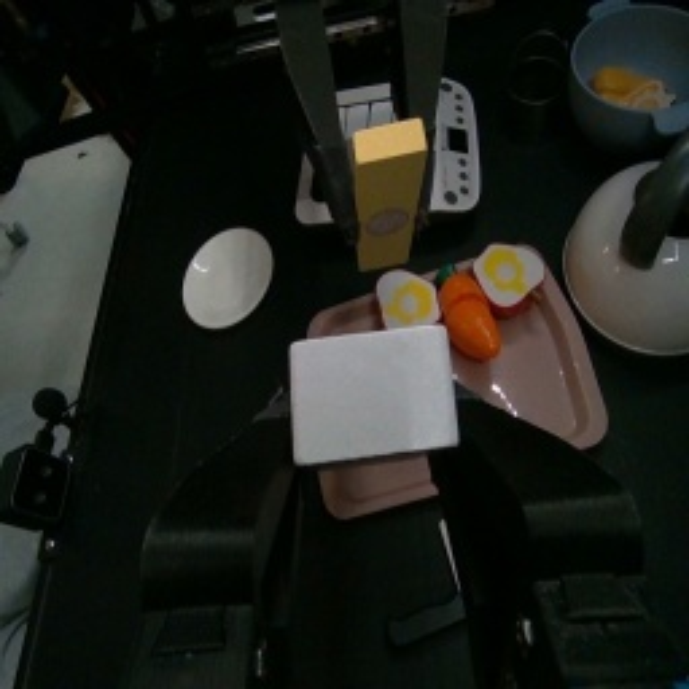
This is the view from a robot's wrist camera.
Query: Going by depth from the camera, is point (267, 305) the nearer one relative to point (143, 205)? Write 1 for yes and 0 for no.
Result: 1
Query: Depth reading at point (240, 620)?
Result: 69 mm.
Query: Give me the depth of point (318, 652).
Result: 301 mm.
